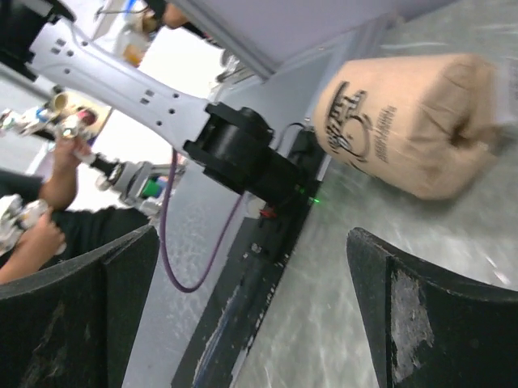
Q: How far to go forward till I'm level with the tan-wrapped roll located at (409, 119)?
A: 4 in
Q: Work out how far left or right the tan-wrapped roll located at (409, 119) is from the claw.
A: Right 4 in
